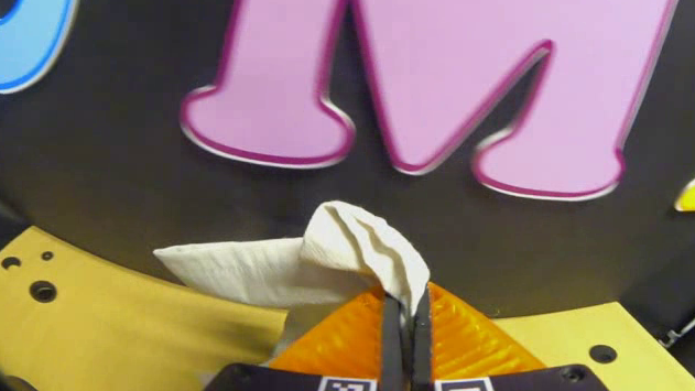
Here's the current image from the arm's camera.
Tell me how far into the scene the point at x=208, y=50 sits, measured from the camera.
0.194m.
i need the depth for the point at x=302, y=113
0.222m.
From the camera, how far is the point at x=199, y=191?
0.282m.
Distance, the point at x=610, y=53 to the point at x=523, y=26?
0.079m.
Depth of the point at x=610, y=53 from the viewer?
0.179m.
